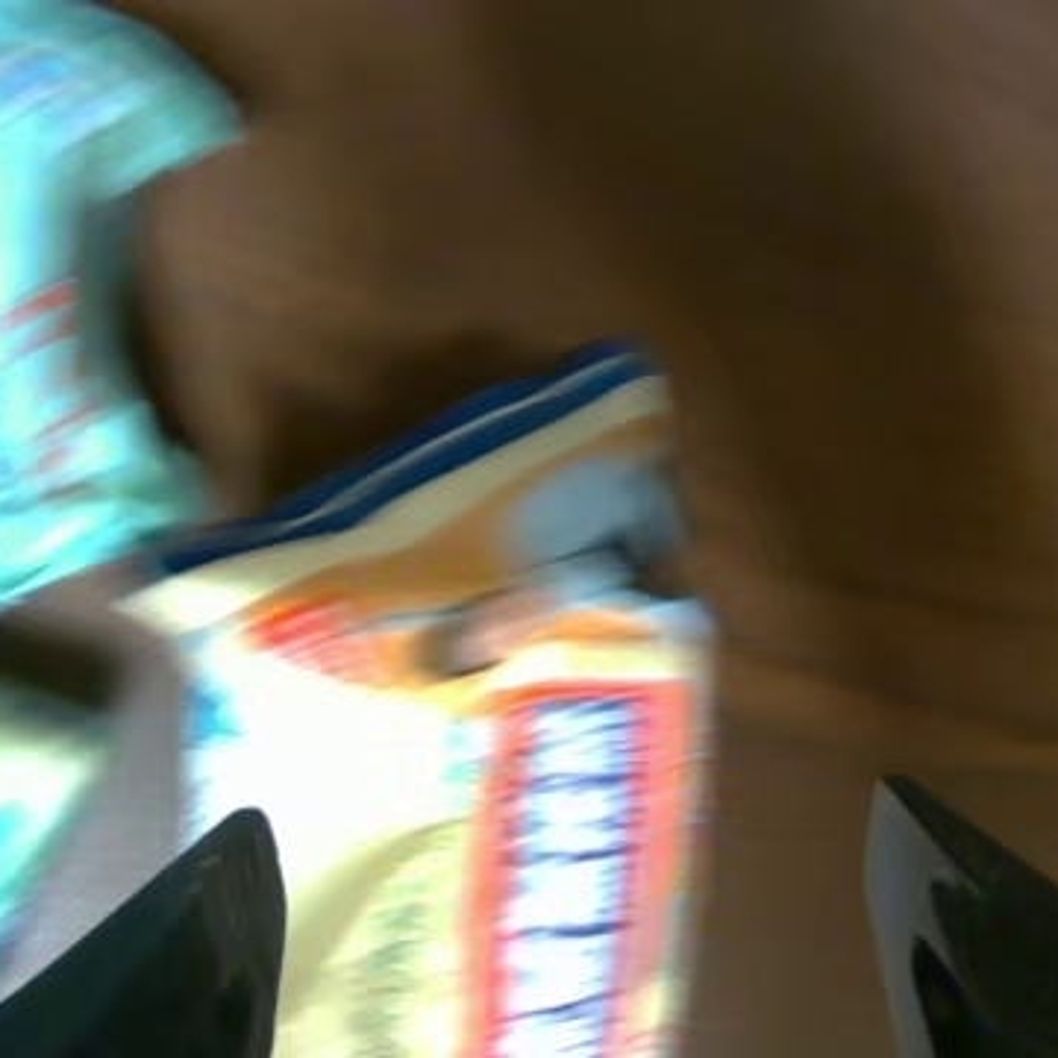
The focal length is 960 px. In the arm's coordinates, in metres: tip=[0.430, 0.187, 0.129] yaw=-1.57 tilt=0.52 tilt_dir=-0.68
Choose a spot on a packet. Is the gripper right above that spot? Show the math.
Packet: pixel (442, 630)
Going straight down, the gripper lands at: (389, 697)
Error right in the picture ≈ 0.009 m
Error up in the picture ≈ 0.012 m
Picture right, in the arm's axes = (cos(yaw), sin(yaw)) = (cos(-1.57), sin(-1.57)) = (0.001, -1.000)
Picture up, in the arm's axes = (-sin(yaw), cos(yaw)) = (1.000, 0.001)
Move = error right × picture right + error up × picture up = 0.009 × (0.001, -1.000) + 0.012 × (1.000, 0.001) = (0.012, -0.009) m
Target = tip + move = (0.430, 0.187) + (0.012, -0.009) = (0.442, 0.178) m
Distance to move = √(0.012² + (-0.009)²) = 0.015 m
Lined up (within 0.02 m)? 0.015 < 0.02, so yes
